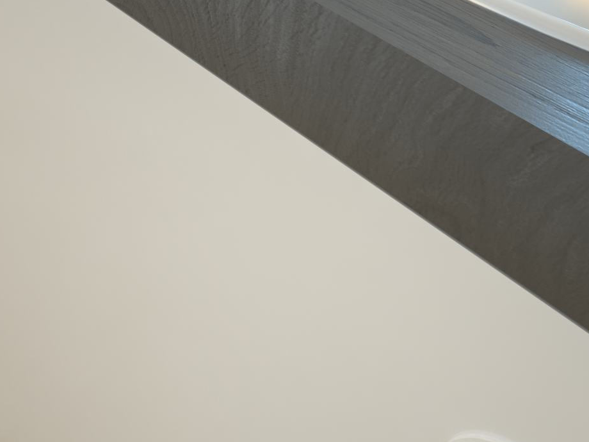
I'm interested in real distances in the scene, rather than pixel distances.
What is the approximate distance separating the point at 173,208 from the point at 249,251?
0.14ft

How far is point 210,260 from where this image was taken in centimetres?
24

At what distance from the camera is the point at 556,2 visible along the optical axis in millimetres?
506

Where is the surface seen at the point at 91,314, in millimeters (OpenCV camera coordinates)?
(-119, 55, 339)

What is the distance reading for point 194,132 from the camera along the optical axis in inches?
8.4

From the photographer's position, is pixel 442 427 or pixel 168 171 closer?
pixel 442 427

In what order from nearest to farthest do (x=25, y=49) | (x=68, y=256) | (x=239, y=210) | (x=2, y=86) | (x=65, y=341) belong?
(x=239, y=210)
(x=25, y=49)
(x=2, y=86)
(x=68, y=256)
(x=65, y=341)

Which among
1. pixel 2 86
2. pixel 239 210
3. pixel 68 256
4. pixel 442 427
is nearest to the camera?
pixel 442 427

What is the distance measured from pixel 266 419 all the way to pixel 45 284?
0.62 ft

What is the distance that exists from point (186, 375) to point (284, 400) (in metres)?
0.07

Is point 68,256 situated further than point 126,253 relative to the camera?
Yes

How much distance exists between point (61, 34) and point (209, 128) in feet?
0.31

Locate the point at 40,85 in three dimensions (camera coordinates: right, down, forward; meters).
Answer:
(-0.12, -0.07, 0.27)

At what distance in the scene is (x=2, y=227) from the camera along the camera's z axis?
38 cm

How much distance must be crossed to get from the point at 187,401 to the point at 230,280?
103 millimetres

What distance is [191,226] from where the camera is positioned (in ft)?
0.78

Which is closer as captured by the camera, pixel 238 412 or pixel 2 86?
pixel 238 412

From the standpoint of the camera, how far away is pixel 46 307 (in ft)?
1.25

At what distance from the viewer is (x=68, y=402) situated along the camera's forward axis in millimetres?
427

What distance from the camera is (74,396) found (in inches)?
16.3

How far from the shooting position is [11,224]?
365mm

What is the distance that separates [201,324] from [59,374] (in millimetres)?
206

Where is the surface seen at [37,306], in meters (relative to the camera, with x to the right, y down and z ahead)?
(-0.17, 0.06, 0.39)
